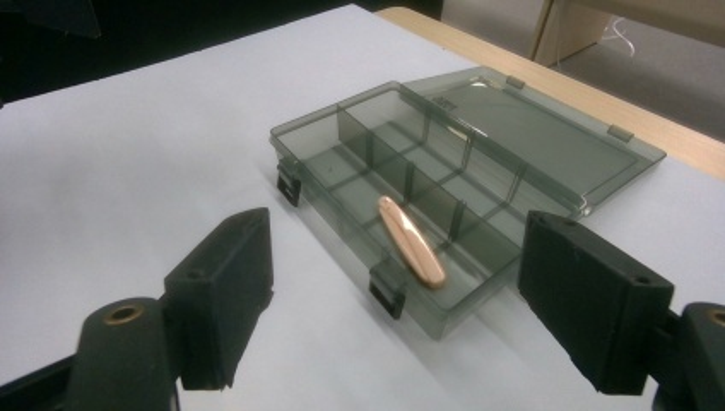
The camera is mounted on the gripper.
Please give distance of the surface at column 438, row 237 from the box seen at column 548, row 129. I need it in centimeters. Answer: 16.9
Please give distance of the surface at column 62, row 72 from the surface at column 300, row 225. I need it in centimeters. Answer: 38.9
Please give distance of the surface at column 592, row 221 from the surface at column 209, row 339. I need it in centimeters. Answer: 29.4
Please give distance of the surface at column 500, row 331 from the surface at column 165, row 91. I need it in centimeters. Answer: 41.2
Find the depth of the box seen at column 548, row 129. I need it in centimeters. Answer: 34.5
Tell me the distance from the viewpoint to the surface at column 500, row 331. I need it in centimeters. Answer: 22.2
